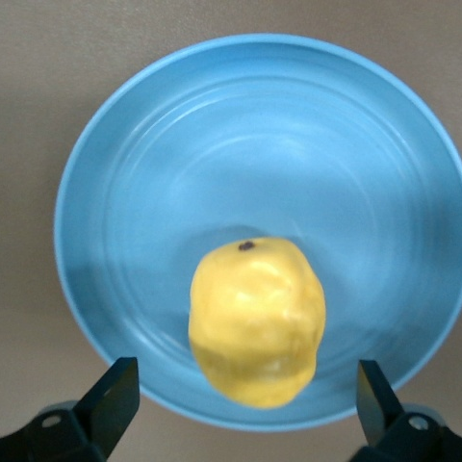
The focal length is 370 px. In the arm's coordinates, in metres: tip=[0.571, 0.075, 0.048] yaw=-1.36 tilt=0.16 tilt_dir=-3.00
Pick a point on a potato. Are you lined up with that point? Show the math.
Potato: pixel (257, 323)
Spot straight below the gripper: (251, 368)
Error right in the picture ≈ 0.003 m
Error up in the picture ≈ 0.024 m
Picture right, in the arm's axes = (cos(yaw), sin(yaw)) = (cos(-1.36), sin(-1.36)) = (0.209, -0.978)
Picture up, in the arm's axes = (-sin(yaw), cos(yaw)) = (0.978, 0.209)
Move = error right × picture right + error up × picture up = 0.003 × (0.209, -0.978) + 0.024 × (0.978, 0.209) = (0.024, 0.002) m
New position = tip + move = (0.571, 0.075) + (0.024, 0.002) = (0.595, 0.077) m
Distance to move = √(0.024² + 0.002²) = 0.024 m
Lined up (within 0.02 m)? 0.024 ≥ 0.02, so no
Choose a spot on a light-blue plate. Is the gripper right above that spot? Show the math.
Light-blue plate: pixel (350, 143)
Spot straight below the gripper: (251, 368)
Error right in the picture ≈ 0.048 m
Error up in the picture ≈ 0.094 m
Picture right, in the arm's axes = (cos(yaw), sin(yaw)) = (cos(-1.36), sin(-1.36)) = (0.209, -0.978)
Picture up, in the arm's axes = (-sin(yaw), cos(yaw)) = (0.978, 0.209)
Move = error right × picture right + error up × picture up = 0.048 × (0.209, -0.978) + 0.094 × (0.978, 0.209) = (0.102, -0.027) m
New position = tip + move = (0.571, 0.075) + (0.102, -0.027) = (0.673, 0.048) m
Distance to move = √(0.102² + (-0.027)²) = 0.106 m
Lined up (within 0.02 m)? 0.106 ≥ 0.02, so no
